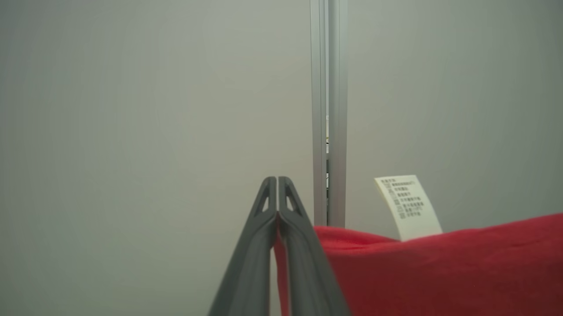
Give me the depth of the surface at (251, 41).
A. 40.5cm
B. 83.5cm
A

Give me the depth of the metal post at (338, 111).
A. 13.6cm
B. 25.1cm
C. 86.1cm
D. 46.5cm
D

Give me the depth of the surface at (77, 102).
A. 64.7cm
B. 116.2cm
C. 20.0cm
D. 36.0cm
D

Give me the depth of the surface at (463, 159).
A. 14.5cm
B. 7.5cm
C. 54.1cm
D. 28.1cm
C

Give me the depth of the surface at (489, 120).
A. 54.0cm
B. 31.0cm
A

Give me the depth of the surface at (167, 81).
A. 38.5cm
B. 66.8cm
A

